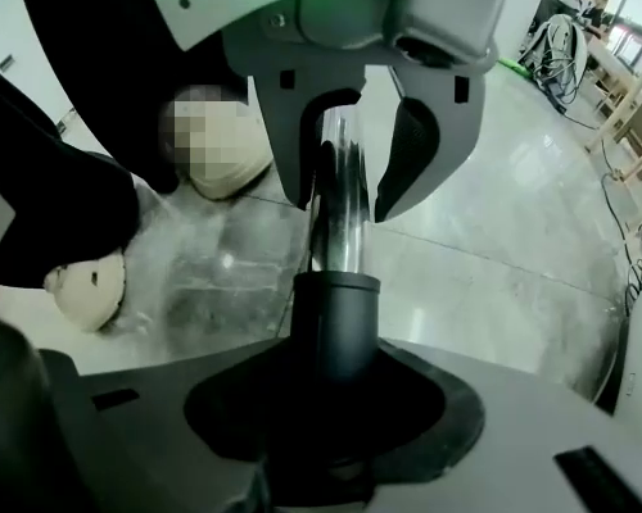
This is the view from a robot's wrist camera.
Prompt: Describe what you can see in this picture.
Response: Two grey gripper jaws are on either side of a shiny clear or metallic tube rising from a black cylindrical fitting on a grey surface, with a person's dark trousers and pale shoes on the left and cables on the floor at the right.

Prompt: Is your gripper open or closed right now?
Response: The gripper is open, with a gap between its two jaws.

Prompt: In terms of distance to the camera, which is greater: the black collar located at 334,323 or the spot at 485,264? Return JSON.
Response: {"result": "spot at 485,264"}

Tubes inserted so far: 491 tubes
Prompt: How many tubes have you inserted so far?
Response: I have inserted 491 tubes so far.

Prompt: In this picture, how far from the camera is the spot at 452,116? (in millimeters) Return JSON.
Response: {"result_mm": 61}

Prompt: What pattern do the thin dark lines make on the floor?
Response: Large tile-like sections

